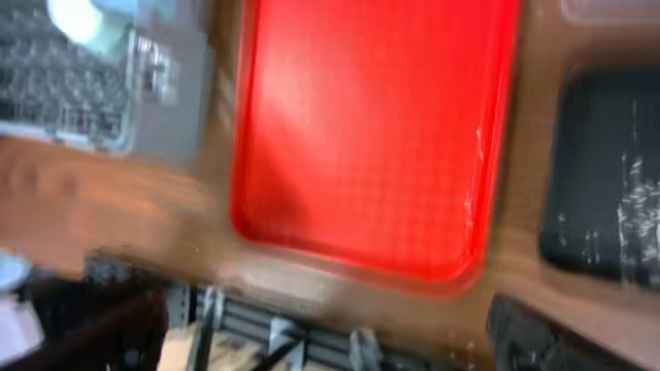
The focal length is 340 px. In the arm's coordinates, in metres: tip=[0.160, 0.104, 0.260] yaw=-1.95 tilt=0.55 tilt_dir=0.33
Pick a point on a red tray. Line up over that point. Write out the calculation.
Red tray: at (376, 75)
Going straight down, the gripper lands at: (426, 213)
Gap right in the picture ≈ -0.054 m
Gap up in the picture ≈ 0.149 m
Picture right, in the arm's axes = (cos(yaw), sin(yaw)) = (cos(-1.95), sin(-1.95)) = (-0.370, -0.929)
Picture up, in the arm's axes = (-sin(yaw), cos(yaw)) = (0.929, -0.370)
Move = gap right × picture right + gap up × picture up = -0.054 × (-0.370, -0.929) + 0.149 × (0.929, -0.370) = (0.158, -0.005) m
Goal = tip + move = (0.160, 0.104) + (0.158, -0.005) = (0.318, 0.099) m
Distance to move = √(0.158² + (-0.005)²) = 0.158 m
Lined up already (within 0.02 m)? 0.158 ≥ 0.02, so no
